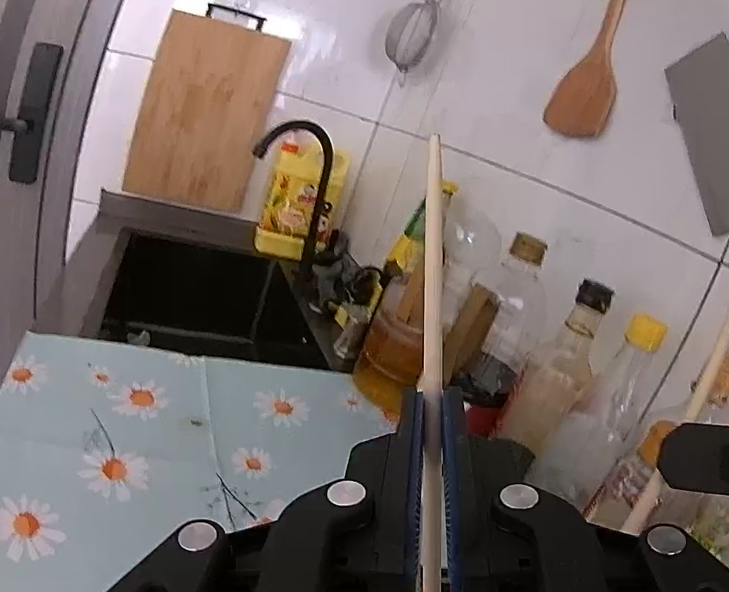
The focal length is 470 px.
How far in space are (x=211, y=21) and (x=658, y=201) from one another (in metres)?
0.814

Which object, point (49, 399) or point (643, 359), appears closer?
point (643, 359)

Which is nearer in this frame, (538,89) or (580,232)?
(580,232)

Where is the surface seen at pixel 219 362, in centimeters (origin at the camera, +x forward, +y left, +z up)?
(54.5, 17.4, -7.8)

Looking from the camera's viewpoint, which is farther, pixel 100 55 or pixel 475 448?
pixel 100 55

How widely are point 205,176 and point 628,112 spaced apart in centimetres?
76.2

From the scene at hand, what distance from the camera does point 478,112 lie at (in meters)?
0.654

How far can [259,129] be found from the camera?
2.923 feet

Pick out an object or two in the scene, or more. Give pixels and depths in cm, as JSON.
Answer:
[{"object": "sauce bottles", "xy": [580, 379], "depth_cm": 37.9}, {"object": "pale wooden chopstick", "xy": [431, 264], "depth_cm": 14.4}]

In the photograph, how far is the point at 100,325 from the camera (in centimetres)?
52.1

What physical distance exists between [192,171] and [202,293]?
0.793ft

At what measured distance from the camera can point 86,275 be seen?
0.614m

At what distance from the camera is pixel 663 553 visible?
2.21 inches

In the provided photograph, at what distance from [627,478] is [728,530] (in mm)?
96

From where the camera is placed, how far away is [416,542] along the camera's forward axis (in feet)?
0.242

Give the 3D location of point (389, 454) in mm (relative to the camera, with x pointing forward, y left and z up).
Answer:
(95, -4, -33)

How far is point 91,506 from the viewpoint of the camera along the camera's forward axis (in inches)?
11.61

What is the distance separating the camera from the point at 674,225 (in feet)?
1.163
